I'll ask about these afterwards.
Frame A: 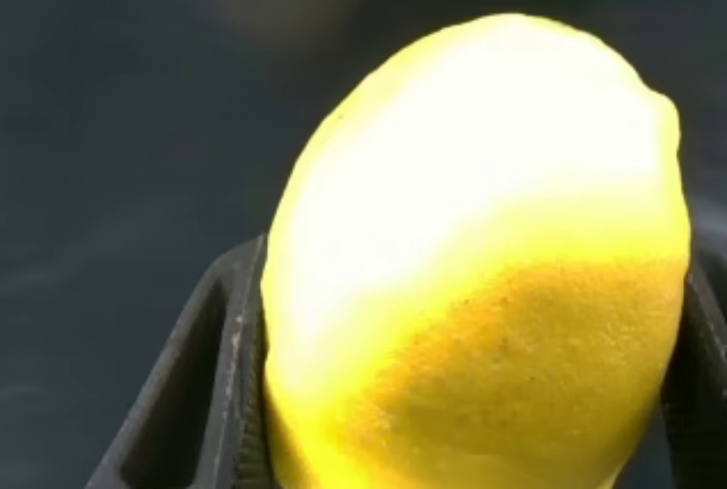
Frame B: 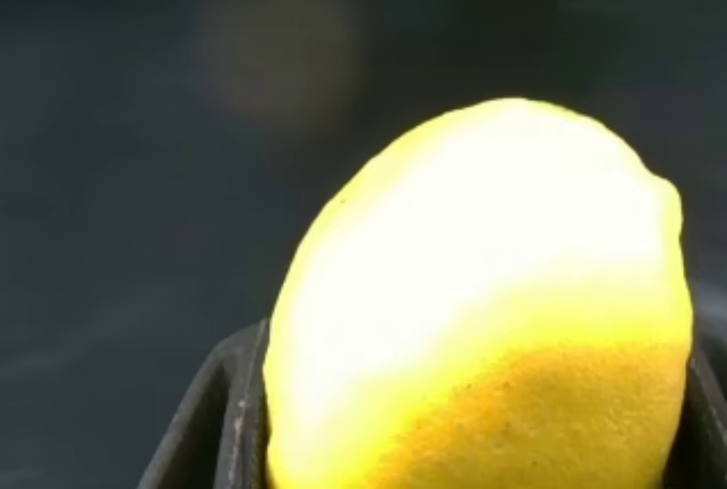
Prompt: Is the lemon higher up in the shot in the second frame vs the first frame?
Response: no

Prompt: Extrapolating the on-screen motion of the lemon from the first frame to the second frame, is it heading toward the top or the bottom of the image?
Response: the bottom

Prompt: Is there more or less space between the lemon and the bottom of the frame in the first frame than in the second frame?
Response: more

